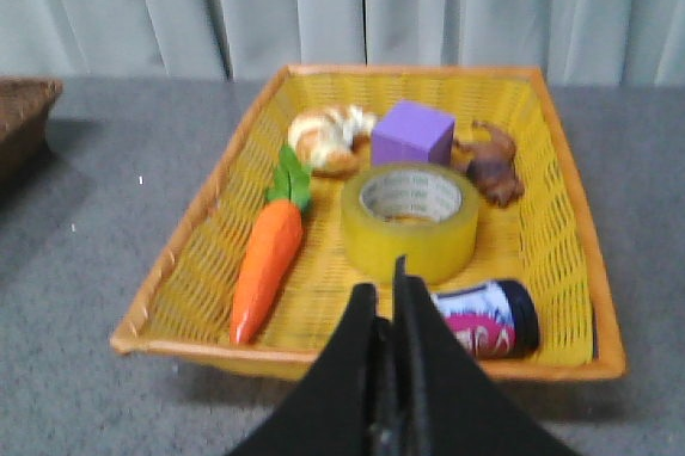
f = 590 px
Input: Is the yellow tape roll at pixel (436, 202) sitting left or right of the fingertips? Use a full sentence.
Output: The lateral correction needed for the yellow tape roll at pixel (436, 202) is to the right.
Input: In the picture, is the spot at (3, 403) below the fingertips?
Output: Yep.
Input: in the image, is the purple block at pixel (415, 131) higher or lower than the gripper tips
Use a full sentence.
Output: In the image, the purple block at pixel (415, 131) appears higher than the gripper tips.
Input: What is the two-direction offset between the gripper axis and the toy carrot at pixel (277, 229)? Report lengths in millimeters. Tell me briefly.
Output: It's 85 mm left and 139 mm down.
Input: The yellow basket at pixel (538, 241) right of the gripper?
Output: yep
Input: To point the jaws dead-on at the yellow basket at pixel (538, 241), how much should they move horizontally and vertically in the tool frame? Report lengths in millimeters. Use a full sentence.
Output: It's 121 mm right and 149 mm down in the gripper's frame.
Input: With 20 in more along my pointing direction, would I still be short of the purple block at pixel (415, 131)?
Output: nope
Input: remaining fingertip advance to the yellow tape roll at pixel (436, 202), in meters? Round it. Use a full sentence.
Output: The remaining forward travel before the fingers are even with the yellow tape roll at pixel (436, 202) is 0.37 m.
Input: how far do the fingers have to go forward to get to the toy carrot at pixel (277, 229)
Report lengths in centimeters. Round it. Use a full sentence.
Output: The approach depth from the fingertips to the toy carrot at pixel (277, 229) is about 32 cm.
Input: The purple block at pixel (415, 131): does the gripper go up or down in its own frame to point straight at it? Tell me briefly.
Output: Shift down.
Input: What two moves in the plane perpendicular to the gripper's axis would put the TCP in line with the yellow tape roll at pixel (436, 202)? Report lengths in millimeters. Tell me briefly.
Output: Shift 44 mm right and 137 mm down.
